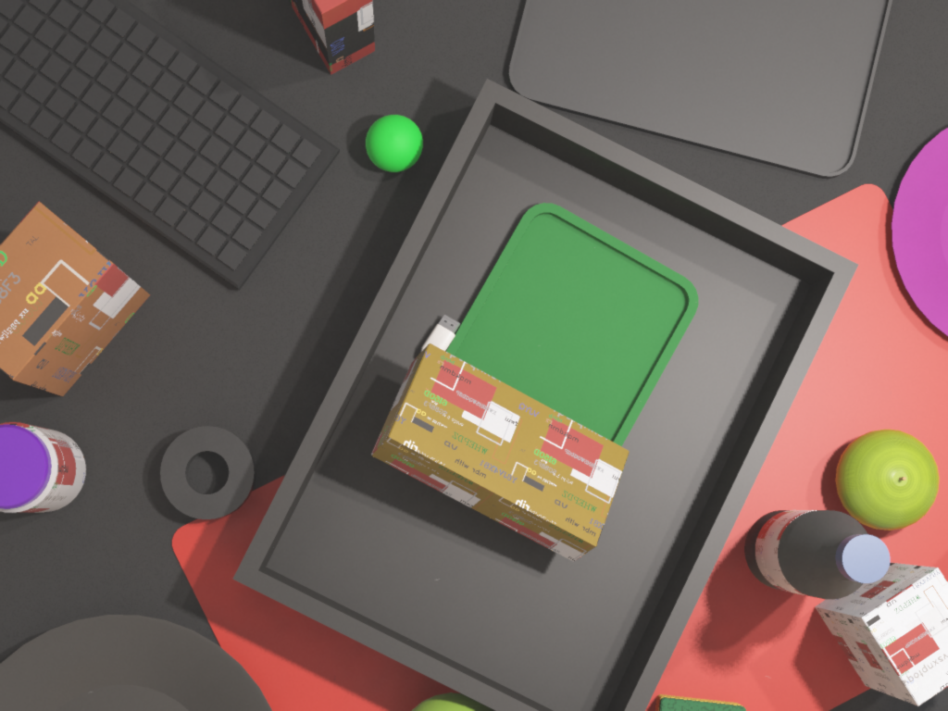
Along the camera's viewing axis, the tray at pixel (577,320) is 4 ft out.
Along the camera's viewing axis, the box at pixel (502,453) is 4 ft out.
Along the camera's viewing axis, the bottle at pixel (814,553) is 4 ft out.
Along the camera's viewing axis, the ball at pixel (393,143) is 4 ft out.
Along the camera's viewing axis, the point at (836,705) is 4 ft out.
